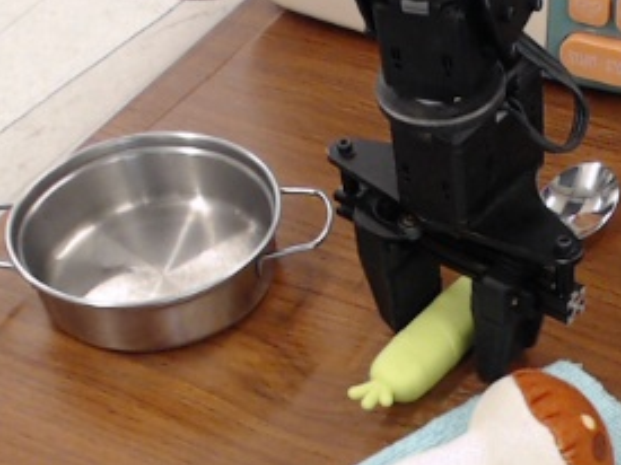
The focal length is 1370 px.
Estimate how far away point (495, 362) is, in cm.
47.1
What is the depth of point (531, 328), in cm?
48.3
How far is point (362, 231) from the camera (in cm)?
47.3
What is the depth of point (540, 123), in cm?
45.1
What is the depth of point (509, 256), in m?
0.446
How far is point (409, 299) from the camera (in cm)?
49.8
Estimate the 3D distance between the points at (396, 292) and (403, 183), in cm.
5.4
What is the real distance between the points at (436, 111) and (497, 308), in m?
0.072
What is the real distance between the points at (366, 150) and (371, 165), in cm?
0.9
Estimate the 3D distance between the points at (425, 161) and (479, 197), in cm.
2.2
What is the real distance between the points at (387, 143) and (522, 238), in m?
0.071
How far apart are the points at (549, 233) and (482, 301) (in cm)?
3.4
